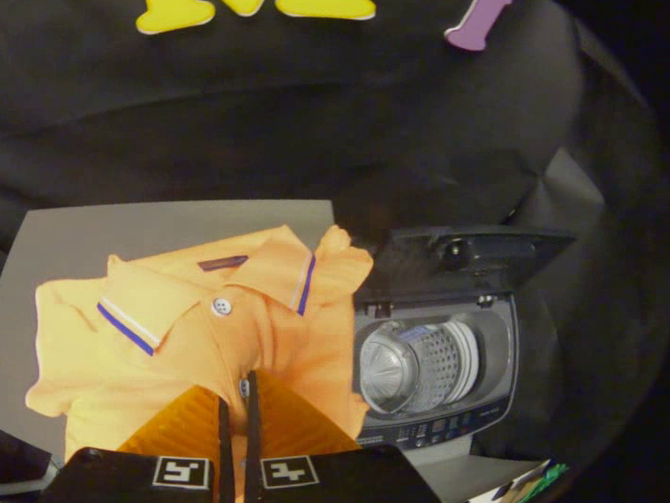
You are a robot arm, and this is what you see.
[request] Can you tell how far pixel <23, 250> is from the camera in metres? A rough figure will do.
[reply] 0.18
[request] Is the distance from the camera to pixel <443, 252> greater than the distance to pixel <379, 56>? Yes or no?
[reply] no
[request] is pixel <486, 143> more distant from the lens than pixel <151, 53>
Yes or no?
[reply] yes
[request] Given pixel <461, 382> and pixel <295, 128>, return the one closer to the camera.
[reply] pixel <461, 382>
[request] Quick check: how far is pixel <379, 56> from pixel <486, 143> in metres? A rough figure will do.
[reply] 0.42
